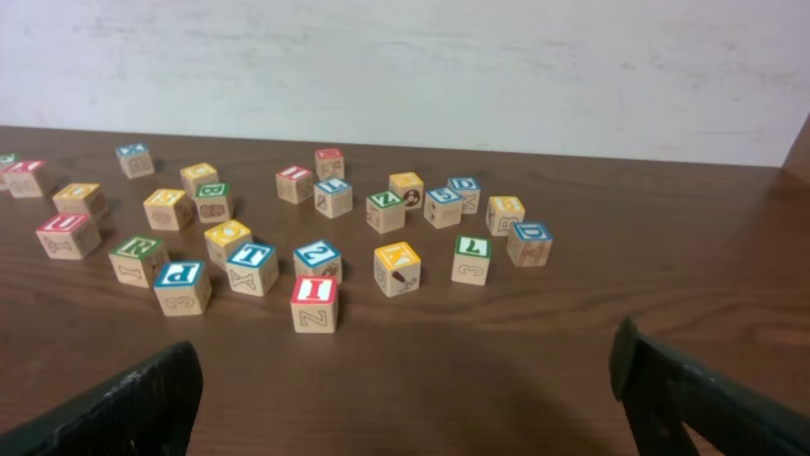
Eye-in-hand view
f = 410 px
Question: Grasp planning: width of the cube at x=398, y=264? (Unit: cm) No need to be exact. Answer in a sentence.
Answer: Side to side, the width of the cube at x=398, y=264 is about 4 centimetres.

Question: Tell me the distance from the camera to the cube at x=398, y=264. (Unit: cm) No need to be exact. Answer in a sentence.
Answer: The z-distance from the camera to the cube at x=398, y=264 is 33 centimetres.

